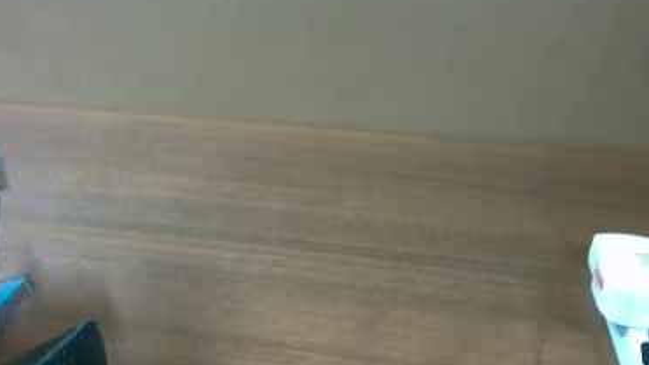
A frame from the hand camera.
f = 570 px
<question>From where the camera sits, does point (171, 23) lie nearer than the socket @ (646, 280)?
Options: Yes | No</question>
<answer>No</answer>
